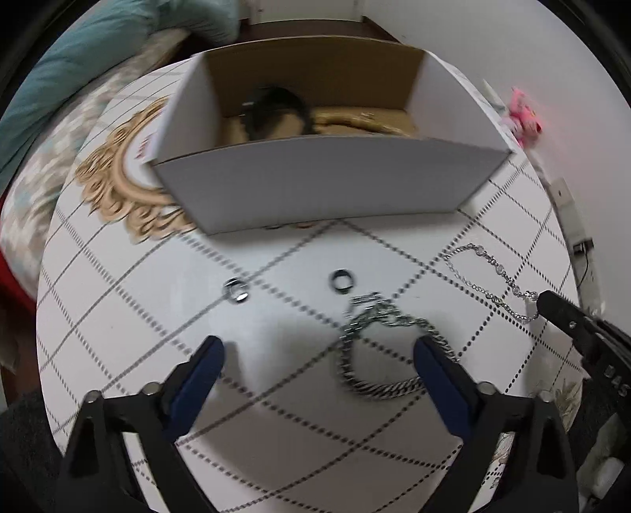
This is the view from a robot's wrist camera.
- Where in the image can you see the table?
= (489,276)
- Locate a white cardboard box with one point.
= (323,186)
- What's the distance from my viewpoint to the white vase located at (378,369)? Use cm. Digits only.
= white vase not found
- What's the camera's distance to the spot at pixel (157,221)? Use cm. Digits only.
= 14.1
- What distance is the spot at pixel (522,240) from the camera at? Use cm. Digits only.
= 15.4
